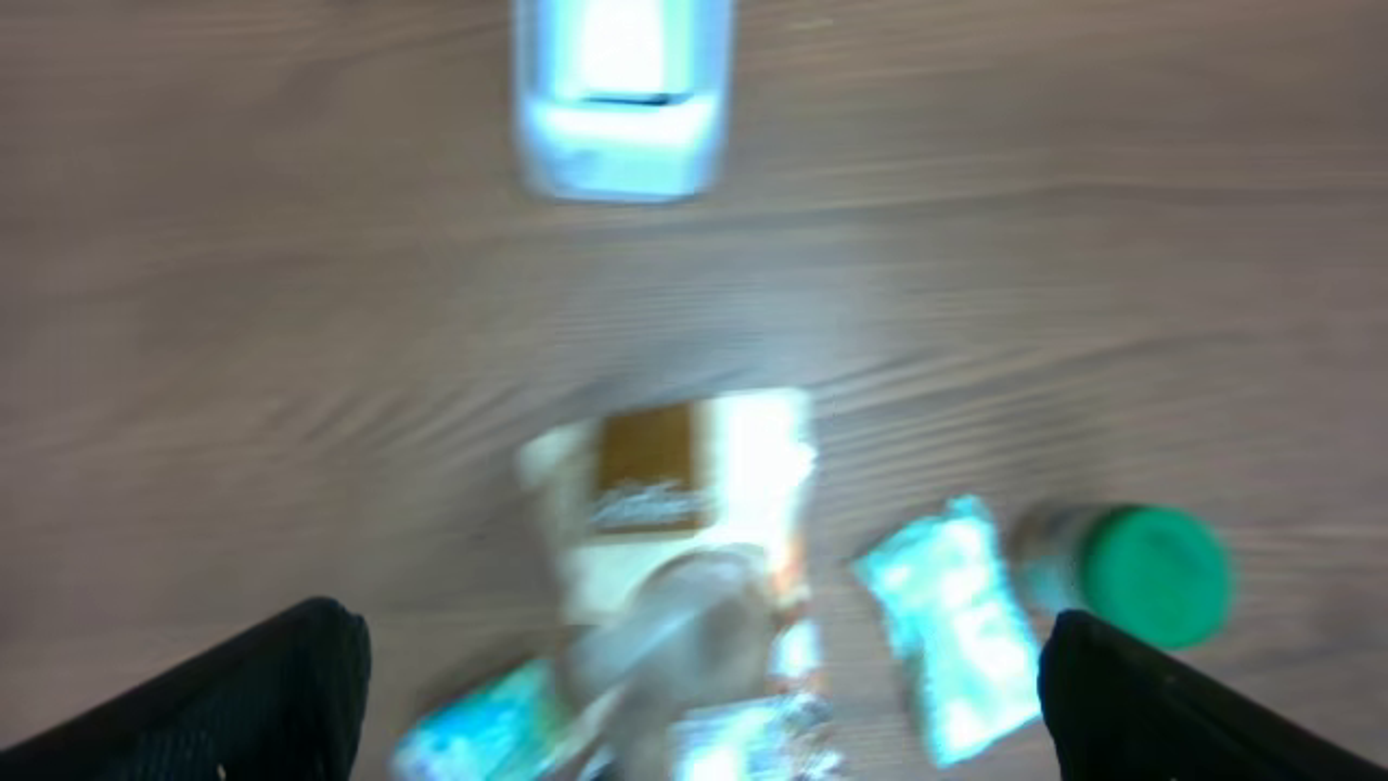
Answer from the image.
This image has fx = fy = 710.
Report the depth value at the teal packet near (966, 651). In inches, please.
It's about 14.8 in away.
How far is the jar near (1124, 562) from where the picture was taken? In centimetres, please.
I'd estimate 33.0 cm.
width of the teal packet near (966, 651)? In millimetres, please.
My estimate is 74 mm.
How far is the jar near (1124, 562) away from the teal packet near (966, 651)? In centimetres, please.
roughly 9.4 cm
